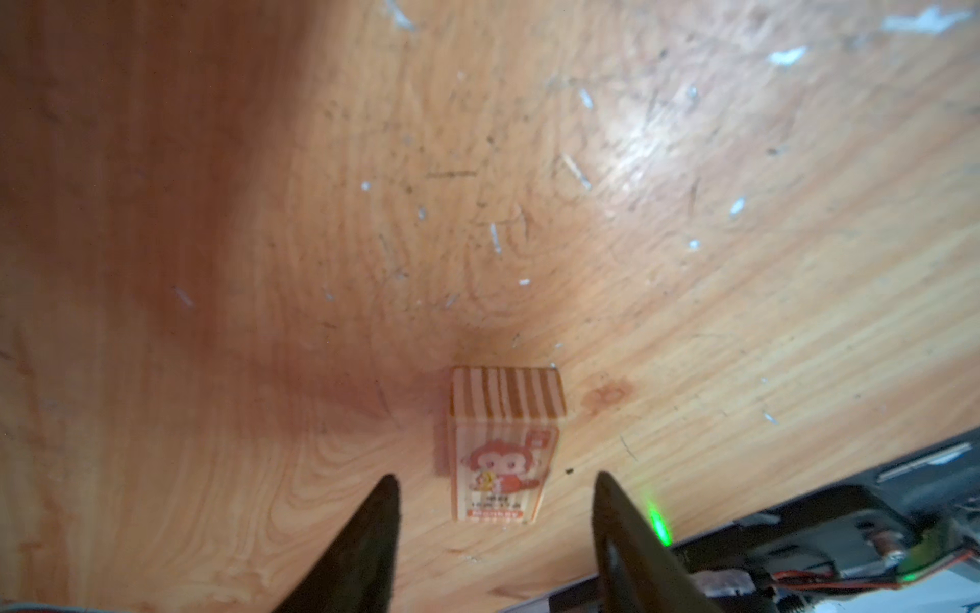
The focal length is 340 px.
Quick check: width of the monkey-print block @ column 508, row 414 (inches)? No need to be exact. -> 1in
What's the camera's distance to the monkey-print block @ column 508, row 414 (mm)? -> 81mm
